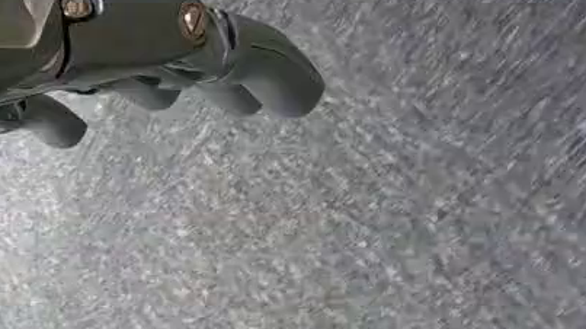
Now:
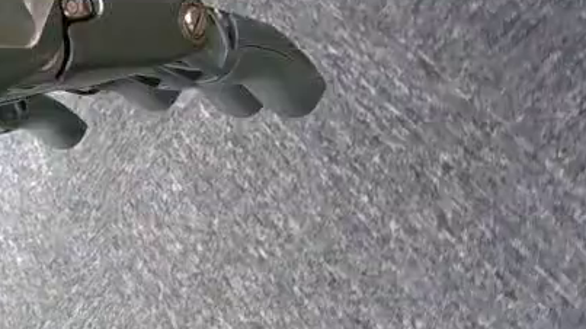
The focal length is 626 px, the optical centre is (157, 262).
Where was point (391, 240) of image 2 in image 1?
[389, 286]
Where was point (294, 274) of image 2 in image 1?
[296, 319]
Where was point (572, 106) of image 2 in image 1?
[561, 153]
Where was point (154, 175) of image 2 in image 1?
[161, 220]
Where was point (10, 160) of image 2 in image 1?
[25, 206]
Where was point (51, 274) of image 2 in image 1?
[63, 317]
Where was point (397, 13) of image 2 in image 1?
[390, 63]
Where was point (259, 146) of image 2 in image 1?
[261, 192]
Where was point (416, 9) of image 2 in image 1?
[408, 59]
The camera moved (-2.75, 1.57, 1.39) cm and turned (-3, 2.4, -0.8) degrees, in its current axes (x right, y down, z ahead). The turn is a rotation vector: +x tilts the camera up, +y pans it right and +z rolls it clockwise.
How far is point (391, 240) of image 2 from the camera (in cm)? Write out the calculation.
In image 1: (389, 286)
Lens distortion: small
Corrected for the turn = (389, 286) rotated by (3, -2.4, 0.8) degrees = (359, 256)
Disparity in x = 359 - 391 = -32 px
Pixels from centre = 359 - 157 = 202 px
Depth = (focal length * move right - pixels from centre * move ahead) / disparity = (626 * (-2.75) - 202 * 1.39) / (-32) = (-1721.5 - 280.78) / (-32) = -2002.28 / (-32) = 62.6 cm
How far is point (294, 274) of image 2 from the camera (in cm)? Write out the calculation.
In image 1: (296, 319)
Lens distortion: small
Corrected for the turn = (296, 319) rotated by (3, -2.4, 0.8) degrees = (268, 287)
Disparity in x = 268 - 294 = -26 px
Pixels from centre = 268 - 157 = 111 px
Depth = (focal length * move right - pixels from centre * move ahead) / disparity = (626 * (-2.75) - 111 * 1.39) / (-26) = (-1721.5 - 154.29) / (-26) = -1875.79 / (-26) = 72.1 cm
